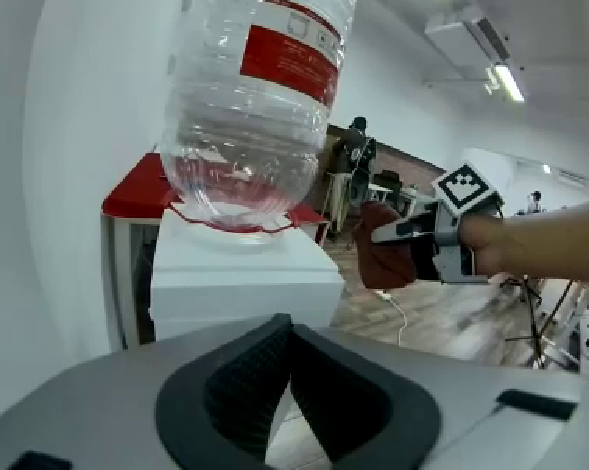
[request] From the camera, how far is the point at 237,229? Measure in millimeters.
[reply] About 344 millimeters.
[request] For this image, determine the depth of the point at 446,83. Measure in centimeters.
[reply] It's about 330.4 centimeters away.
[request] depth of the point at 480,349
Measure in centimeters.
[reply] Close to 150.3 centimeters.
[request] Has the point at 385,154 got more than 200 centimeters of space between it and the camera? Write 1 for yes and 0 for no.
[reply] 1
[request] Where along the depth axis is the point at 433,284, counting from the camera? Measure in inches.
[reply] That's 94.8 inches.
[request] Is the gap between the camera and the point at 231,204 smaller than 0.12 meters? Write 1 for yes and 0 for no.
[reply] 0
